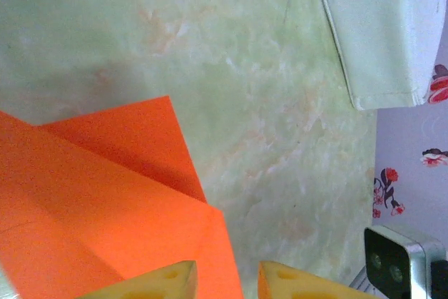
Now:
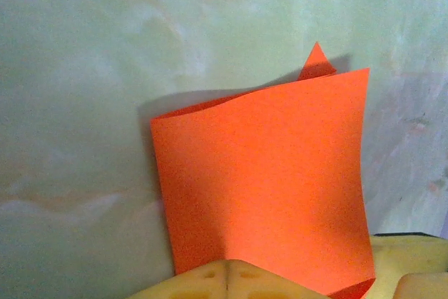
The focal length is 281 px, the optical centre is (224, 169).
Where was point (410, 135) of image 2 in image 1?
[287, 157]
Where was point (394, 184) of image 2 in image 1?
[282, 193]
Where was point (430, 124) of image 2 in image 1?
[310, 149]
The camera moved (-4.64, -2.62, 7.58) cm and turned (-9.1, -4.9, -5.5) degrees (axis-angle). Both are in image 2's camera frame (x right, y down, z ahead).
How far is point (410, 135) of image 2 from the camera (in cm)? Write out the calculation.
In image 1: (287, 157)
Lens distortion: small
Corrected for the turn = (287, 157) rotated by (9.1, 4.9, 5.5) degrees = (317, 118)
Parallax in x = 317 - 410 = -93 px
Pixels from centre = 317 - 224 = 93 px
Depth = (focal length * move right - pixels from centre * move ahead) / parallax = (281 * (-4.64) - 93 * 7.58) / (-93) = (-1303.84 - 704.94) / (-93) = -2008.78 / (-93) = 21.6 cm
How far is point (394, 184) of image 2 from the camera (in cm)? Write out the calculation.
In image 1: (282, 193)
Lens distortion: small
Corrected for the turn = (282, 193) rotated by (9.1, 4.9, 5.5) degrees = (307, 155)
Parallax in x = 307 - 394 = -87 px
Pixels from centre = 307 - 224 = 83 px
Depth = (focal length * move right - pixels from centre * move ahead) / parallax = (281 * (-4.64) - 83 * 7.58) / (-87) = (-1303.84 - 629.14) / (-87) = -1932.98 / (-87) = 22.2 cm
